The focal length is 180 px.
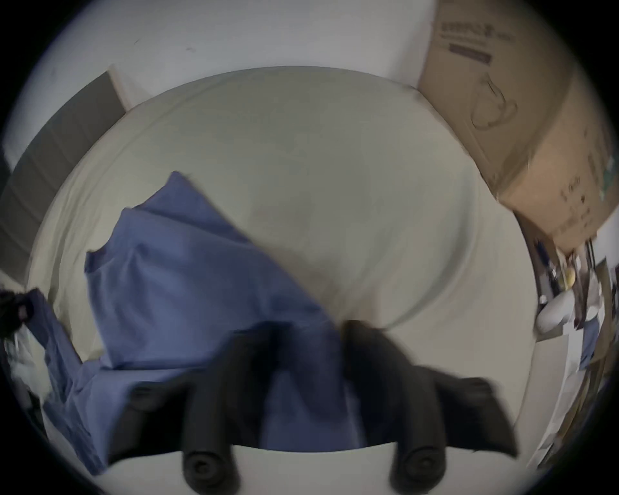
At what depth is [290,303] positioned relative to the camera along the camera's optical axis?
4.19 inches

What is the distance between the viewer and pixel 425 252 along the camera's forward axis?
0.433 feet

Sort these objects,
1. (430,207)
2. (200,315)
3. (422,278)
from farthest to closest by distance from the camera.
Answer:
(430,207)
(422,278)
(200,315)

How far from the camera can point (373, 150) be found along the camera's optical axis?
0.618ft

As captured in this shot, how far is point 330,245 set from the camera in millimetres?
132

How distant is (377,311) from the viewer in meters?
0.112

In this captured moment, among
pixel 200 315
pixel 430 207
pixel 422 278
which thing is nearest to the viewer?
pixel 200 315

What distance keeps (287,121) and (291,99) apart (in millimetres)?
103

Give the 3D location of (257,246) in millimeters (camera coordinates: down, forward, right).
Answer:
(-1, 128, -37)

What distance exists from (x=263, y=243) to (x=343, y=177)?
0.315ft

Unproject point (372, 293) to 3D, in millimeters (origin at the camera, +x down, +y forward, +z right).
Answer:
(31, 117, 43)

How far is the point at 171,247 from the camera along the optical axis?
0.374 ft

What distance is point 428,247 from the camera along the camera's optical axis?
0.134 meters

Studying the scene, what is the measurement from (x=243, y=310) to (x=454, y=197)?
23.8cm

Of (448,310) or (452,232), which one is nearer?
(448,310)

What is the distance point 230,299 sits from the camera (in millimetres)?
107

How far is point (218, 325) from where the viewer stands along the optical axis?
3.93 inches

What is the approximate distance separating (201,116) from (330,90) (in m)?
0.266

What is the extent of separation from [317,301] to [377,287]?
4.3cm

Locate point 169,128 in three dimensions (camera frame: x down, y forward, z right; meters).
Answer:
(-0.226, 0.230, -0.264)

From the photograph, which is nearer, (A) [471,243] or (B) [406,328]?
(B) [406,328]

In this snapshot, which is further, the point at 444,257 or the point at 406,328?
the point at 444,257

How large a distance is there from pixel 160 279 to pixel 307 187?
142 millimetres
